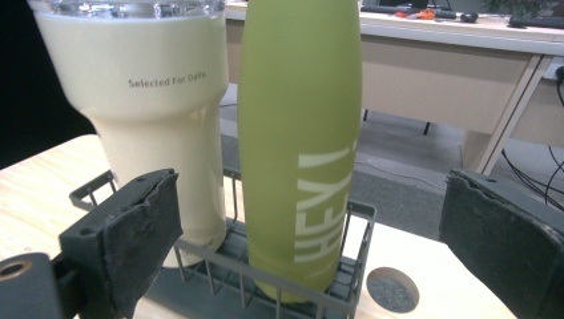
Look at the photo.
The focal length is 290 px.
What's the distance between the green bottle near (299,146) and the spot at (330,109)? 2.3 cm
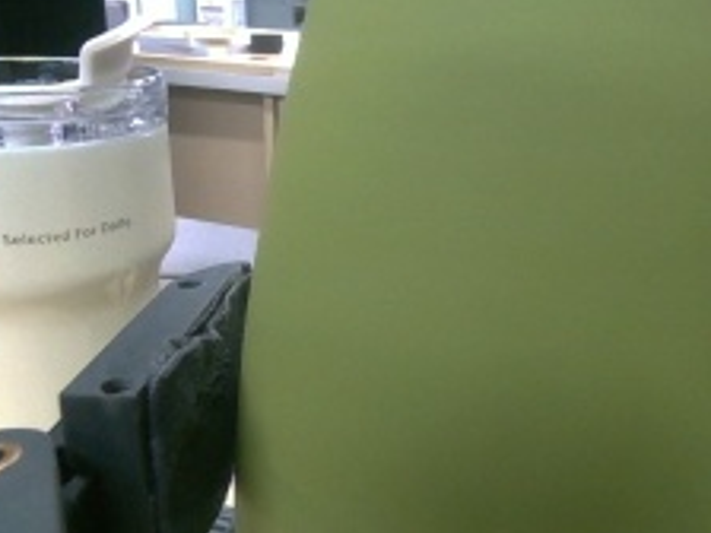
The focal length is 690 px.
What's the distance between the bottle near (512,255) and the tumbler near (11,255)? 21.0 cm
